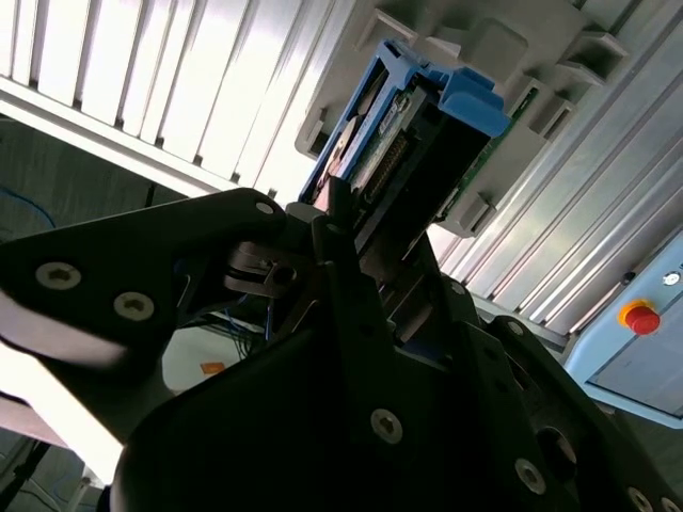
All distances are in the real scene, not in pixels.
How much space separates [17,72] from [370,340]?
459mm

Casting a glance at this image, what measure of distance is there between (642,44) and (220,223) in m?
0.418

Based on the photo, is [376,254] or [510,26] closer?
[376,254]

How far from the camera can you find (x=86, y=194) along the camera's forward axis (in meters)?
1.340

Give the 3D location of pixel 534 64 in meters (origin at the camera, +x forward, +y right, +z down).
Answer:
(0.357, 0.165, -0.161)

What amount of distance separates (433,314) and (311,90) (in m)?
0.314

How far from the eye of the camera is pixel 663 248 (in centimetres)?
41.9

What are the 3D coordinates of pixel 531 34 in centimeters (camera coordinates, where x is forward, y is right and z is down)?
(34.7, 15.9, -18.2)

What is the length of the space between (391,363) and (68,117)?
1.456 ft

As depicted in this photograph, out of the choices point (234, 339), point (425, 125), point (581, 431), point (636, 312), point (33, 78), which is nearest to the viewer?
point (581, 431)

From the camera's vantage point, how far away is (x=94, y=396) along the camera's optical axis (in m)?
0.066

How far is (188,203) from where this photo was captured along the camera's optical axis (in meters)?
0.099

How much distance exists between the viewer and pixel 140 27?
0.357 m

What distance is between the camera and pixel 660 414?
530mm

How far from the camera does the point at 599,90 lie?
0.373 metres

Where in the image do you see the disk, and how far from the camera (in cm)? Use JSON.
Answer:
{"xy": [427, 139], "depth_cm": 11.9}

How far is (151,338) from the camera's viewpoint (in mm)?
66
